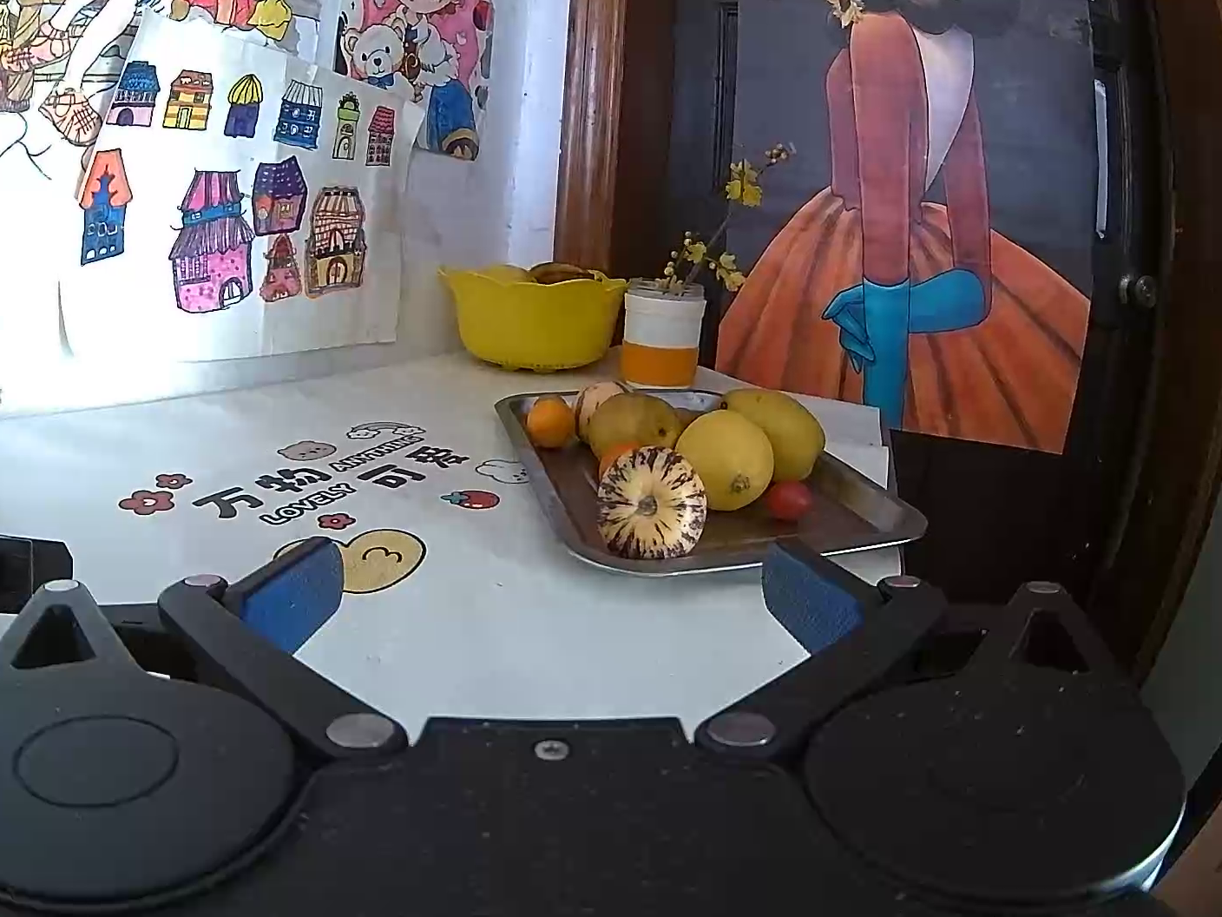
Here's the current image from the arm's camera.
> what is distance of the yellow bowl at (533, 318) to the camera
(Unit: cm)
62.3 centimeters
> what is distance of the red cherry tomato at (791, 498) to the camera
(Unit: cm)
32.8 centimeters
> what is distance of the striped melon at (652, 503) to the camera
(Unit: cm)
26.4 centimeters
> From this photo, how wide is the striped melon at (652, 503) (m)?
0.046 meters
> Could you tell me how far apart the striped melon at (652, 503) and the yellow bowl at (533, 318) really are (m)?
0.381 meters
